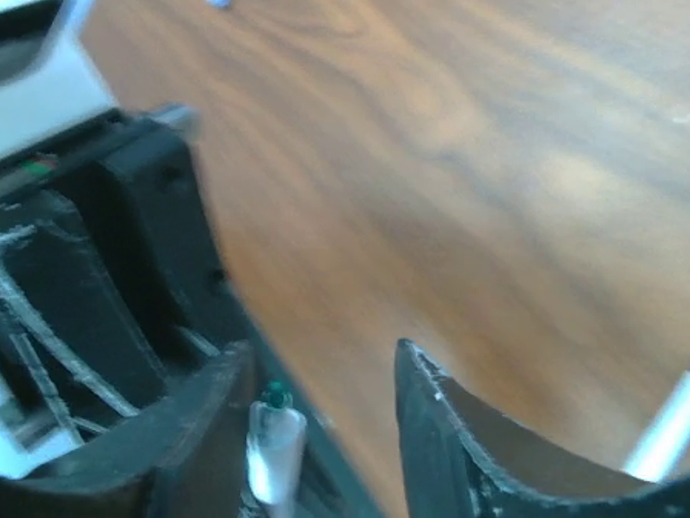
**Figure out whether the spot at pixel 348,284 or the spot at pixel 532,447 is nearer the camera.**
spot at pixel 532,447

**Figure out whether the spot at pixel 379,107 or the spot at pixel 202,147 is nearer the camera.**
spot at pixel 379,107

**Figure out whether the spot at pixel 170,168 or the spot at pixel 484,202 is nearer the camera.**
spot at pixel 170,168

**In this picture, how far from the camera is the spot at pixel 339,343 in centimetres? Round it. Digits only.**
35

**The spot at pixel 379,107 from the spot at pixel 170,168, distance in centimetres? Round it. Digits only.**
23

